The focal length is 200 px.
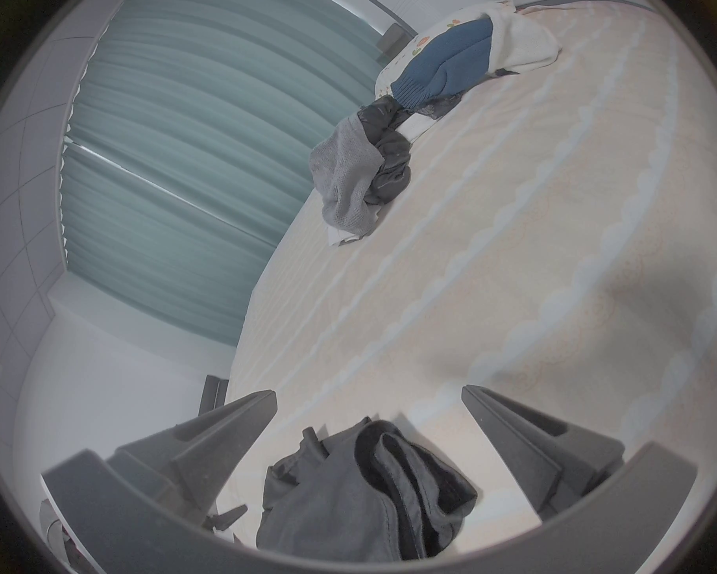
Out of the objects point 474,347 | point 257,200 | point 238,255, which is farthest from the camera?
point 238,255

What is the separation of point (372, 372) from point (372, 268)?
12.6cm

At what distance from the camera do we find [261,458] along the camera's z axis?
12.10 inches

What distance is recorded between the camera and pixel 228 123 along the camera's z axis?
958 millimetres

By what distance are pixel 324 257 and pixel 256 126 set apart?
4.222ft

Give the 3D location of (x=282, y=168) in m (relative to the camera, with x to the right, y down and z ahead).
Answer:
(-0.524, -0.815, 1.243)

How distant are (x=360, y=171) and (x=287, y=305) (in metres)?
0.36

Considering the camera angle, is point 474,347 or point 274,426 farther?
point 274,426

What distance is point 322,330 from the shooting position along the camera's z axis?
0.980ft

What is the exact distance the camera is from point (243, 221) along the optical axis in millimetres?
1416

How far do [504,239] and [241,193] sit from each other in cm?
162.8

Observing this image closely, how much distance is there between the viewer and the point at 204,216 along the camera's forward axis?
1.31 m

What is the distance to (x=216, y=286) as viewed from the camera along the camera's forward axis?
5.629 feet

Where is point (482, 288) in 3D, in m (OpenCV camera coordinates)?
(0.089, 0.001, 0.132)

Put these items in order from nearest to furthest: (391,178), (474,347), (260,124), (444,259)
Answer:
(474,347)
(444,259)
(391,178)
(260,124)

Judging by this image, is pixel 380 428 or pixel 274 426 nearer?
pixel 380 428

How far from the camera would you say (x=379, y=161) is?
28.0 cm

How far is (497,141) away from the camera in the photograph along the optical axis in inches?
6.38

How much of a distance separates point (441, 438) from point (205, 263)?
203.4cm

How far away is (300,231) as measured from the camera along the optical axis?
0.82 metres

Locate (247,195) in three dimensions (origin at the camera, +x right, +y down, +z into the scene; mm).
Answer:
(-809, -667, 1304)

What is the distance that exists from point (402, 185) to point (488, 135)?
0.13m

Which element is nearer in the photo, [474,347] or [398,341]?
[474,347]
